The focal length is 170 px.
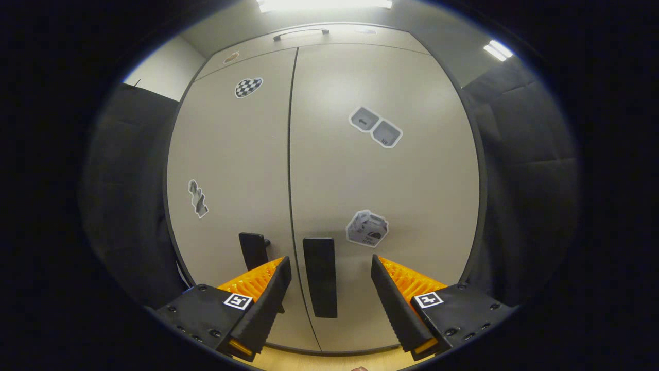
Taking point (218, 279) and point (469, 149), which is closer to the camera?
point (469, 149)

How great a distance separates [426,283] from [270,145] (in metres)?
0.209

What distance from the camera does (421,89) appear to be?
160mm

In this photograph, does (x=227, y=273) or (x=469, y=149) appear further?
(x=227, y=273)

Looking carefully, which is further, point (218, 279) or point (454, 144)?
point (218, 279)

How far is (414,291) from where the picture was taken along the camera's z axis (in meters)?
0.077

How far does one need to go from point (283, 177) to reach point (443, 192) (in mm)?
185

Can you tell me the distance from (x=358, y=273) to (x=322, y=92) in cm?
25.1

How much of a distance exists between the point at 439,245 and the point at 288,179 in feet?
0.669

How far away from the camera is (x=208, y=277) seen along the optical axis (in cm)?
18.7

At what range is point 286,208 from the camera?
0.571 feet

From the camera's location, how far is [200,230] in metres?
0.184

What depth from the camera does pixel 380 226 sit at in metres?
0.168

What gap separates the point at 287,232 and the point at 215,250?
0.126 m

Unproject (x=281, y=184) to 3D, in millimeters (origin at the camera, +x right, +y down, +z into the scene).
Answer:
(-53, -6, 174)

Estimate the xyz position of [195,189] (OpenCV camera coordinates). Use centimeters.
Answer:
(-19.8, 0.1, 18.3)

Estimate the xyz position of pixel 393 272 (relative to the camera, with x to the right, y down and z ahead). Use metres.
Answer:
(0.050, 0.075, 0.109)

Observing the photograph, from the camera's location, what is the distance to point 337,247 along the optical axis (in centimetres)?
17.2

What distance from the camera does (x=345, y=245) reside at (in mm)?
171

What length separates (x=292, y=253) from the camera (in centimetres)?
17.4

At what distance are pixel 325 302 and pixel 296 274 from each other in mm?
53
